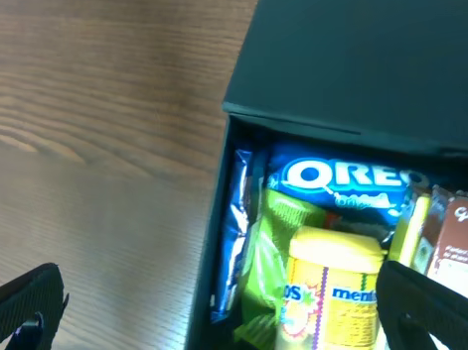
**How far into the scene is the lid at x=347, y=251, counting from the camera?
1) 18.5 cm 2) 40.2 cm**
1

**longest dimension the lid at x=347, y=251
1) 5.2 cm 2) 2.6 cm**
1

